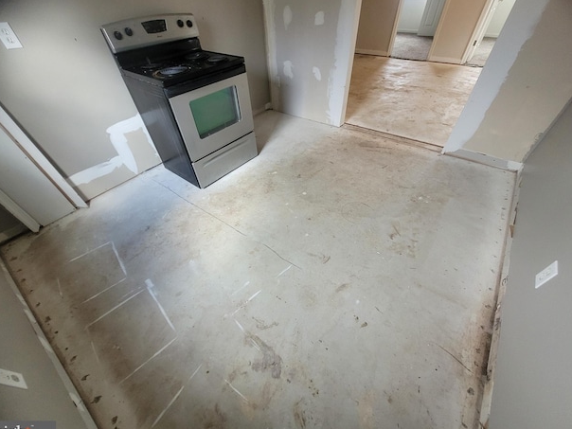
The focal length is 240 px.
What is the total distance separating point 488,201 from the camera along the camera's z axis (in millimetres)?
1712

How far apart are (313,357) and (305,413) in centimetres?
20

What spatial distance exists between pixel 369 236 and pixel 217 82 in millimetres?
1486

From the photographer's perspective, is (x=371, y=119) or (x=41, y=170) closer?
(x=41, y=170)

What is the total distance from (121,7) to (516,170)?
3173 mm

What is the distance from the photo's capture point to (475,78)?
3.65m

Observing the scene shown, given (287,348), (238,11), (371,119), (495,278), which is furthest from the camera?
(371,119)

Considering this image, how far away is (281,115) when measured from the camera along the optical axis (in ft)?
10.0

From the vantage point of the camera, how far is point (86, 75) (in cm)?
166

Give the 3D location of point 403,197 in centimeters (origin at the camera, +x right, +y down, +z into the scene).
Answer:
(89, -13, 180)

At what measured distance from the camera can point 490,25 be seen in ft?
17.7

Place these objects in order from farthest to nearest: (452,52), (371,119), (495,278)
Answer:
(452,52)
(371,119)
(495,278)

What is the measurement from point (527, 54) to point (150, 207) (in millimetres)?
2780

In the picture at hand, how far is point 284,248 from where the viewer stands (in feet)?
4.95

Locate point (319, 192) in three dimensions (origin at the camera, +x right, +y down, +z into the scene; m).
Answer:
(0.27, -0.17, 1.89)

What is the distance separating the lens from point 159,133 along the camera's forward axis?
187 cm

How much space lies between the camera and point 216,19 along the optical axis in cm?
220

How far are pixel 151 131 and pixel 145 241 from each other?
3.11ft

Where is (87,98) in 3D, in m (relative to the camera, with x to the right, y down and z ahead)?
(-1.43, -0.84, 1.71)

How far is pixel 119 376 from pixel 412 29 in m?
8.45

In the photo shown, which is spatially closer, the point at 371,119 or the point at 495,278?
the point at 495,278

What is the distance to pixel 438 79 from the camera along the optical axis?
12.2 ft

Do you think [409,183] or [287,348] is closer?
[287,348]
